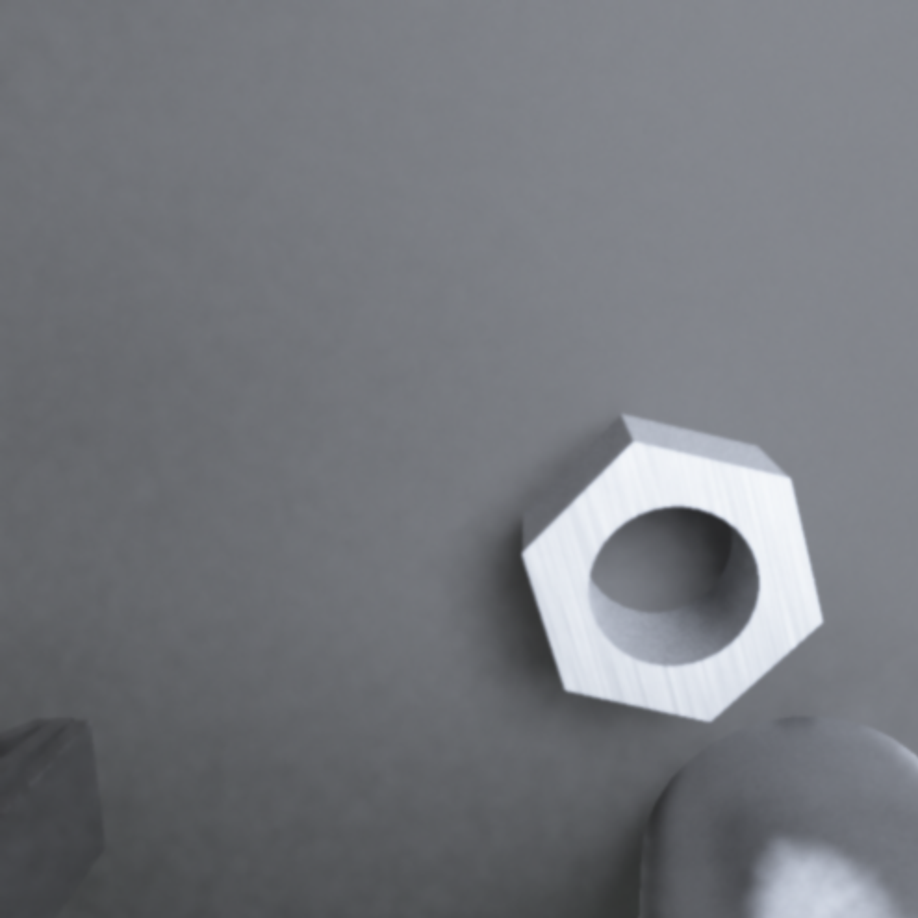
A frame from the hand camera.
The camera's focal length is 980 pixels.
What direction, left or right, puts the gripper in line with the nut seen at (692, 637)? -> right
Euclidean distance, fingertips → the point at (414, 616), in centimeters? Just the number. -> 6.9
Robot, is the point at (153, 407) under 20 centimeters from your finger tips? (Y/N) -> Y
For alignment with the point at (431, 188), what lateral step should the arm take, in centimeters? Just the number. Use signs: + is right. -> -2.4
Distance from the jaw tips to the nut seen at (692, 637) along the approach axis, in centimeters? Just the number. -> 5.0
What's the approach-axis offset to the point at (431, 188) from the fingertips, in centimeters? Just the number. -> 6.1
In its own camera frame, must the tool tip rise or drop to point straight at the point at (431, 188)? -> up
